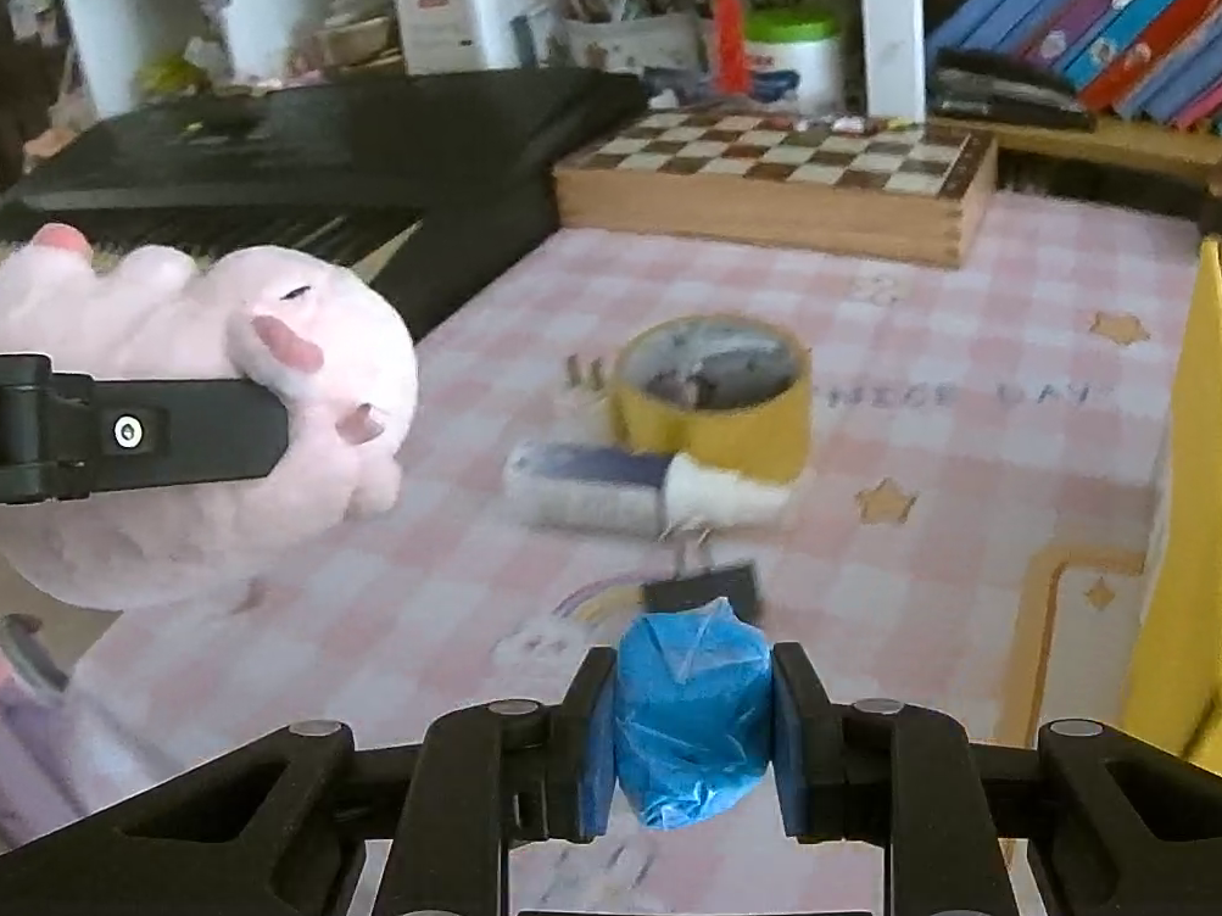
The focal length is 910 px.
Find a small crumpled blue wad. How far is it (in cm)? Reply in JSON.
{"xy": [688, 726], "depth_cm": 11.8}
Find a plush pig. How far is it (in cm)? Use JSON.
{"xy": [207, 363], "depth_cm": 15.0}
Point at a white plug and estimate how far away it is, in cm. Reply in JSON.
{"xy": [582, 407], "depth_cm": 40.9}
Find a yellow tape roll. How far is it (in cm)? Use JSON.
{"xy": [715, 386], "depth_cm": 36.3}
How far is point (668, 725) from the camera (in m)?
0.118
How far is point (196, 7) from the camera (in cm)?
118.4
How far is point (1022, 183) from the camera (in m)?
0.645
